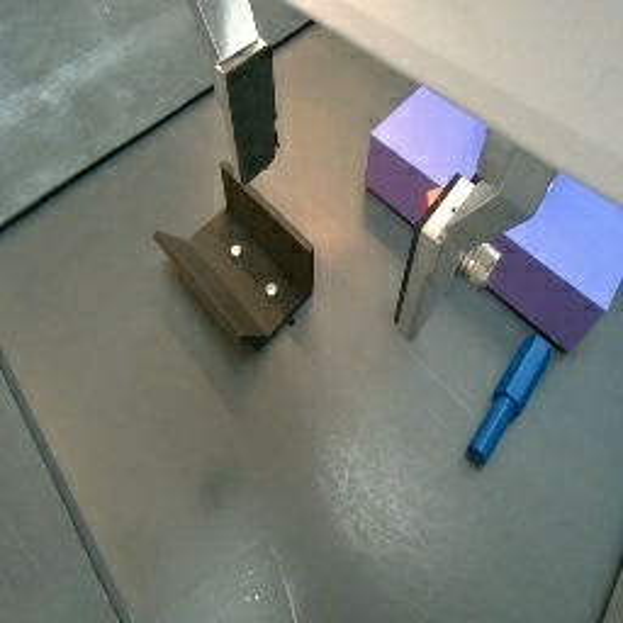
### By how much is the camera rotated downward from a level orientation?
55°

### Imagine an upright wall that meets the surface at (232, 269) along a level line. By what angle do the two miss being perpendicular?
1°

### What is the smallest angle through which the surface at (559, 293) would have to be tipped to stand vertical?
1°

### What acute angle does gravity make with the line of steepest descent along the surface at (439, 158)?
90°

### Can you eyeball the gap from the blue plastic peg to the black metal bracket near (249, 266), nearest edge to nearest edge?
6.2 inches

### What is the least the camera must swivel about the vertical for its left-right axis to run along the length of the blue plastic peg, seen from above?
44°

